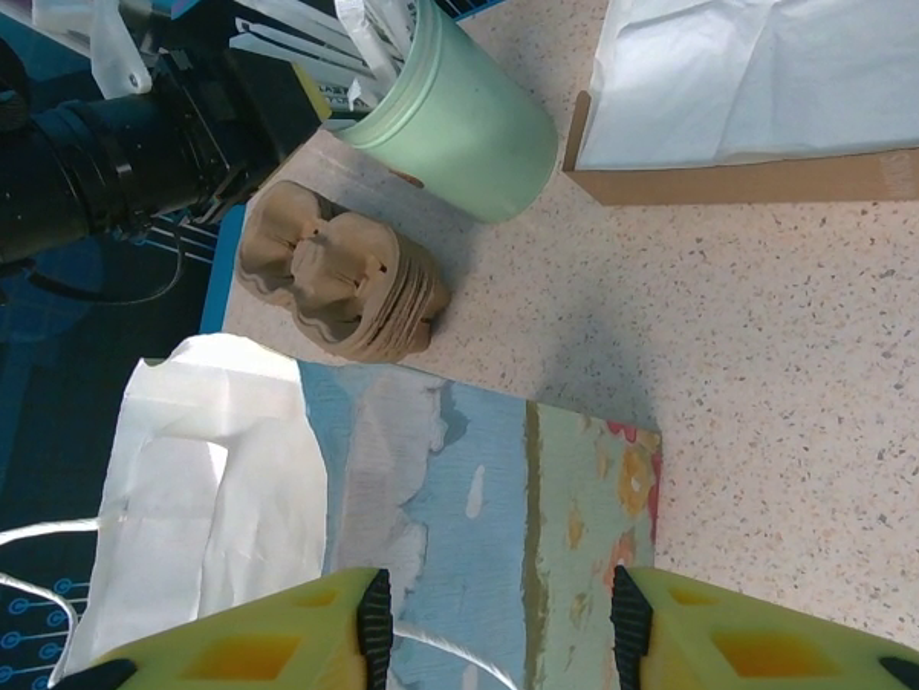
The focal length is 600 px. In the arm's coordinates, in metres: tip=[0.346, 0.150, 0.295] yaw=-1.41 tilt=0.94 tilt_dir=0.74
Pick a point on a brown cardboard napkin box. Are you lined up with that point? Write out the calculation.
Brown cardboard napkin box: at (898, 175)
Going straight down, the gripper lands at: (825, 556)
Offset right in the image ≈ 0.065 m
Offset up in the image ≈ 0.182 m
Image right, in the arm's axes = (cos(yaw), sin(yaw)) = (cos(-1.41), sin(-1.41)) = (0.160, -0.987)
Image up, in the arm's axes = (-sin(yaw), cos(yaw)) = (0.987, 0.160)
Move = offset right × image right + offset up × image up = 0.065 × (0.160, -0.987) + 0.182 × (0.987, 0.160) = (0.190, -0.035) m
Goal = tip + move = (0.346, 0.150) + (0.190, -0.035) = (0.536, 0.115) m
Distance to move = √(0.190² + (-0.035)²) = 0.193 m
Lined up (within 0.02 m)? 0.193 ≥ 0.02, so no
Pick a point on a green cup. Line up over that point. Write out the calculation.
Green cup: at (456, 129)
Going straight down, the gripper lands at: (825, 556)
Offset right in the image ≈ -0.163 m
Offset up in the image ≈ 0.275 m
Image right, in the arm's axes = (cos(yaw), sin(yaw)) = (cos(-1.41), sin(-1.41)) = (0.160, -0.987)
Image up, in the arm's axes = (-sin(yaw), cos(yaw)) = (0.987, 0.160)
Move = offset right × image right + offset up × image up = -0.163 × (0.160, -0.987) + 0.275 × (0.987, 0.160) = (0.245, 0.205) m
Goal = tip + move = (0.346, 0.150) + (0.245, 0.205) = (0.591, 0.355) m
Distance to move = √(0.245² + 0.205²) = 0.319 m
Already lined up (within 0.02 m)? 0.319 ≥ 0.02, so no
